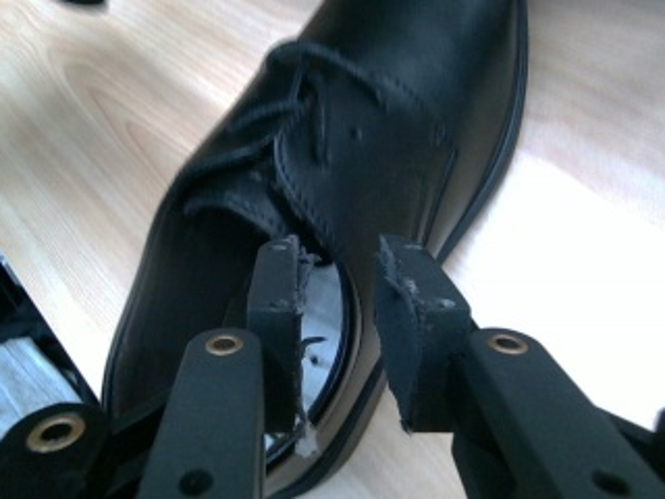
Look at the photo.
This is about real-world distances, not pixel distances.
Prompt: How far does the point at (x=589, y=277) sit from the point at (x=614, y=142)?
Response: 59 mm

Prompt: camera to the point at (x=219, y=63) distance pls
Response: 275 mm

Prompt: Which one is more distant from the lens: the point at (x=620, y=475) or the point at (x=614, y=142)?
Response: the point at (x=614, y=142)

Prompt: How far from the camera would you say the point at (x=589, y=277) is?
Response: 189 mm

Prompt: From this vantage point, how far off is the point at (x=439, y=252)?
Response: 197 mm

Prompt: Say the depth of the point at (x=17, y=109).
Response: 327 mm

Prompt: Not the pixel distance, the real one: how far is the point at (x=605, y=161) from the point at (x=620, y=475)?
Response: 181 mm

